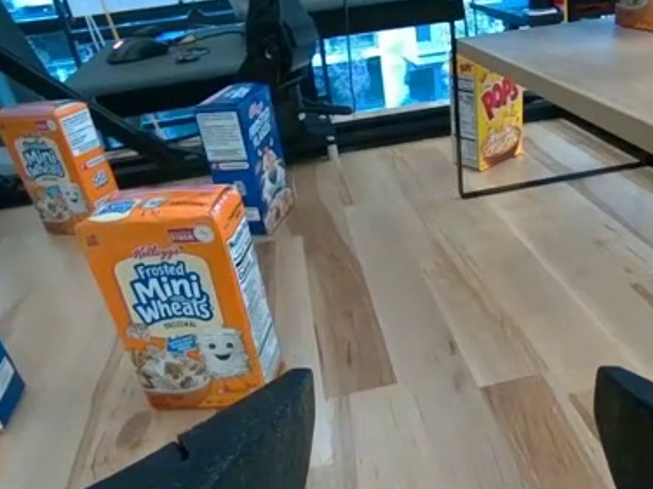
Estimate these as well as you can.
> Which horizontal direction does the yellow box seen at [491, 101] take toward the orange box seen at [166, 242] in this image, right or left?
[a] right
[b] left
b
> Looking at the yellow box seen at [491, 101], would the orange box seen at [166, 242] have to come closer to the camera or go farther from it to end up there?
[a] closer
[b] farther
b
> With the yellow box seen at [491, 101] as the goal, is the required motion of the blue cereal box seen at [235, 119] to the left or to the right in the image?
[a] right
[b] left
a
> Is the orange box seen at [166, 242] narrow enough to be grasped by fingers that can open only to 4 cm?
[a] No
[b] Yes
a
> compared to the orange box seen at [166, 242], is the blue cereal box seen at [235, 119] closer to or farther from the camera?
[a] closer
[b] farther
b
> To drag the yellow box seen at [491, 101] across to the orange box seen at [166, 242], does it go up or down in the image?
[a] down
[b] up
a
